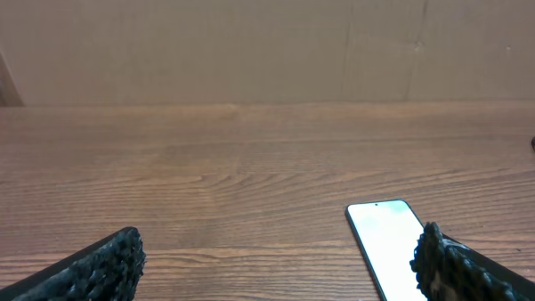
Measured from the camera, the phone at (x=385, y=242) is 0.29 m away.
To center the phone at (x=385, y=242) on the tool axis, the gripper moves 0.10 m to the right and 0.15 m down.
